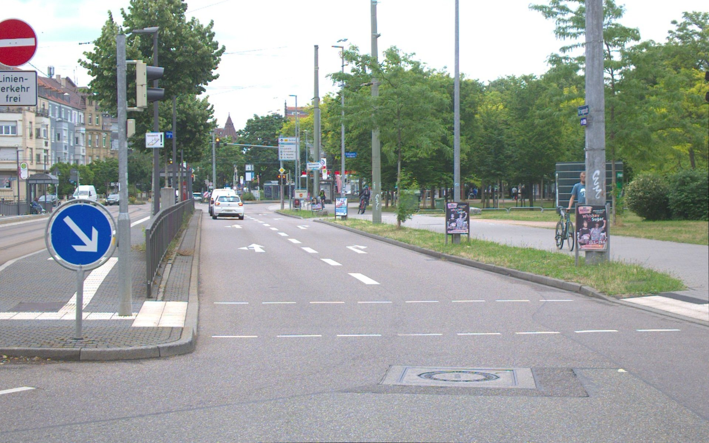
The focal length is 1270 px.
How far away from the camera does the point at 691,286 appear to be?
19.3 m

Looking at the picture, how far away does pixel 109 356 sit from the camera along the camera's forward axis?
11.7 m

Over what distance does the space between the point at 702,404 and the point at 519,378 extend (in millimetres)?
1877

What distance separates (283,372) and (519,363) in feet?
7.49

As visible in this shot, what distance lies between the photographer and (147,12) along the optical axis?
2910cm

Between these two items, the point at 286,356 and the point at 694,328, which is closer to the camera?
the point at 286,356

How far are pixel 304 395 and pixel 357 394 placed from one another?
1.40 feet

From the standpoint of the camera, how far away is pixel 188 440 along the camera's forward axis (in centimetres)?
796

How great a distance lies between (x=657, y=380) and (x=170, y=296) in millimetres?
9011

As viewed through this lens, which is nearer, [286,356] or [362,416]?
[362,416]

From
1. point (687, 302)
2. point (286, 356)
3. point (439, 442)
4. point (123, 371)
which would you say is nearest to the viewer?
point (439, 442)

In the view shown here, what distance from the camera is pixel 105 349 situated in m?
11.7

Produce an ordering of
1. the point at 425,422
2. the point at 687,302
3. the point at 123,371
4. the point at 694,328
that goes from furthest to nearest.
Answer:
the point at 687,302 → the point at 694,328 → the point at 123,371 → the point at 425,422

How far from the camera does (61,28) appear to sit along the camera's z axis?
1561cm

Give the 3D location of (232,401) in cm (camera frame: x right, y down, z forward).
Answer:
(-89, 136, 945)

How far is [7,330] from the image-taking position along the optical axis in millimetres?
12800

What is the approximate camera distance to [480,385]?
1037 cm

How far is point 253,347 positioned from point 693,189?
132 feet

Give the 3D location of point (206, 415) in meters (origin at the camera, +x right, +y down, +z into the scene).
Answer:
(-1.01, 1.37, 8.78)

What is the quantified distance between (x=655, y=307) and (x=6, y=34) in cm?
920

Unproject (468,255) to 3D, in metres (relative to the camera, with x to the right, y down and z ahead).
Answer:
(2.73, 0.89, 29.62)

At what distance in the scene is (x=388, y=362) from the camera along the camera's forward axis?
458 inches
